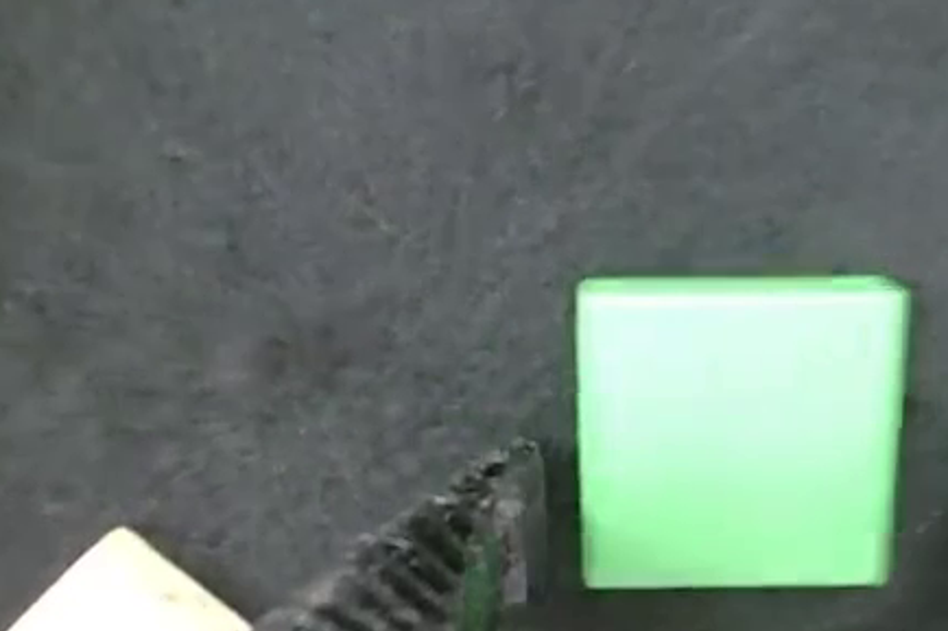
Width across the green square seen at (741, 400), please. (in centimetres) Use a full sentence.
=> The estimated width of the green square seen at (741, 400) is 3.6 centimetres.
